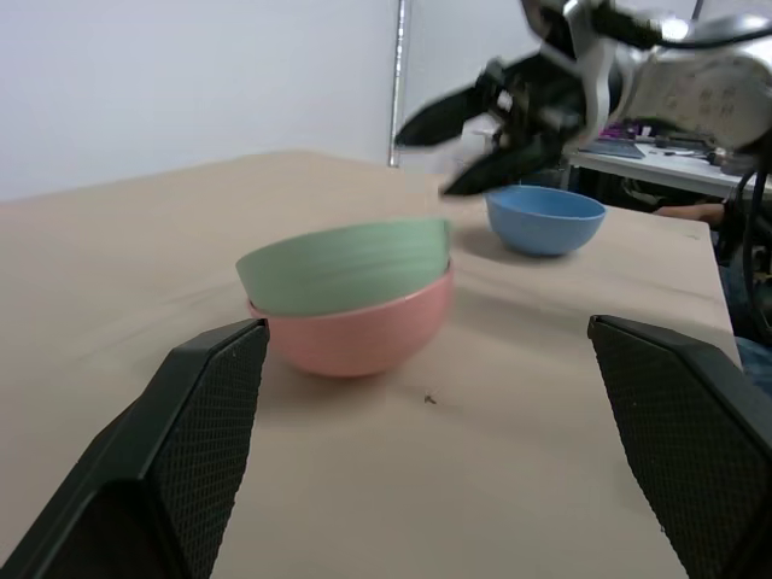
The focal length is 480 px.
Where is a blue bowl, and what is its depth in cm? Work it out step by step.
Pixel: (545, 217)
Endpoints: (488, 216), (598, 227)
Apparent span = √((598 − 488)² + (227 − 216)²) = 111 px
Physical span ≈ 11.2 cm
Distance = focal length × physical span ÷ apparent span = 480 × 11.2 ÷ 111 = 48.4 cm
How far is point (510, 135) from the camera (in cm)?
29.8
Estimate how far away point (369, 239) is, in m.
0.245
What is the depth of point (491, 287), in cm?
43.2
